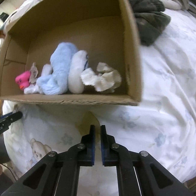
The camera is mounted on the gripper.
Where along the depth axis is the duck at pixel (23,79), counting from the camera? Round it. 16 centimetres
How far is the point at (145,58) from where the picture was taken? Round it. 15 centimetres
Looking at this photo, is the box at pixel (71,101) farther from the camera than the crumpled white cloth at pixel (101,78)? no
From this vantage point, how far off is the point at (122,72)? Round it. 14 centimetres
